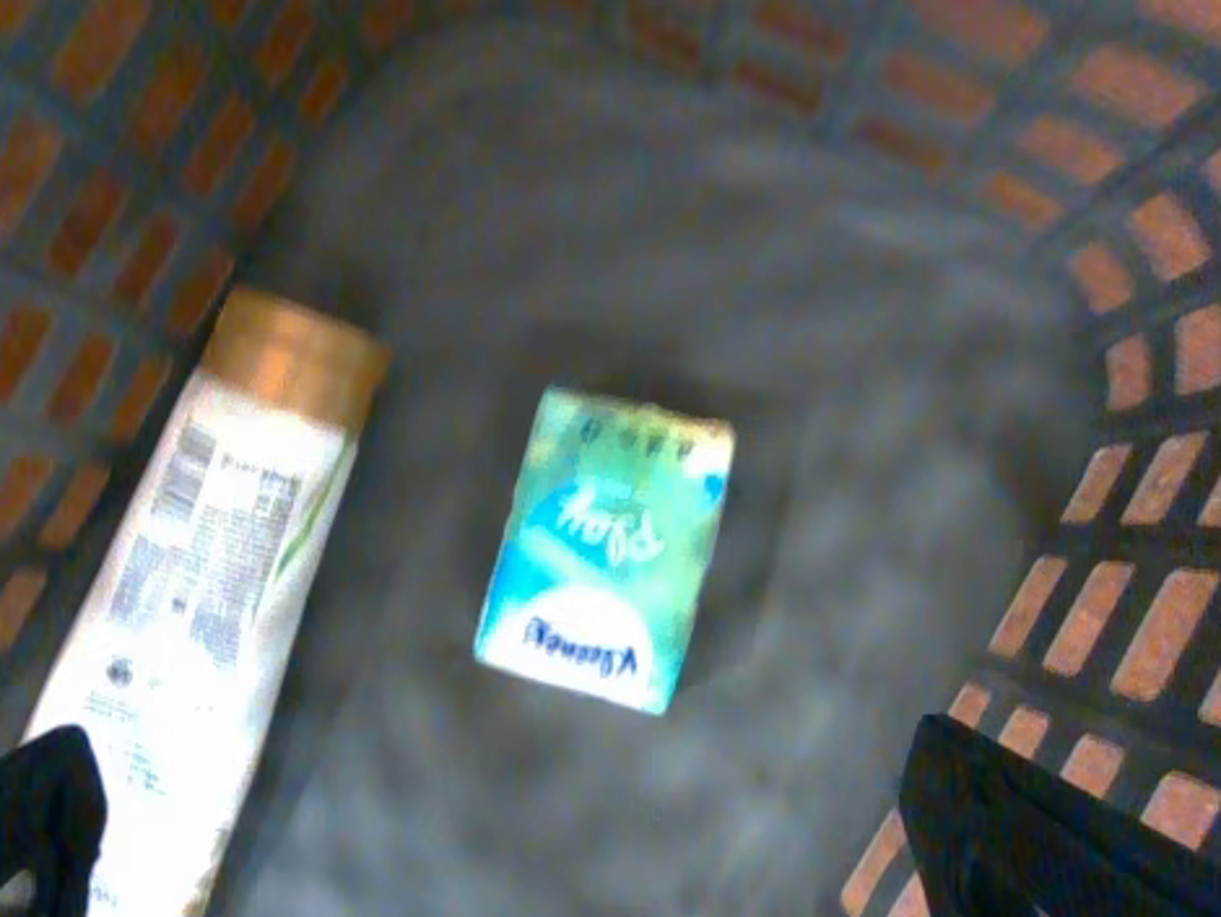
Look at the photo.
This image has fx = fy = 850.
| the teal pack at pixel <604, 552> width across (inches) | 2 |
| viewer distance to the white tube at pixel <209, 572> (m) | 0.23 |
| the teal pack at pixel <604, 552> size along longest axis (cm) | 8 |
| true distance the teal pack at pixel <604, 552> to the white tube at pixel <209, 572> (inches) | 4 |
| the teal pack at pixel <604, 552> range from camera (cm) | 22 |
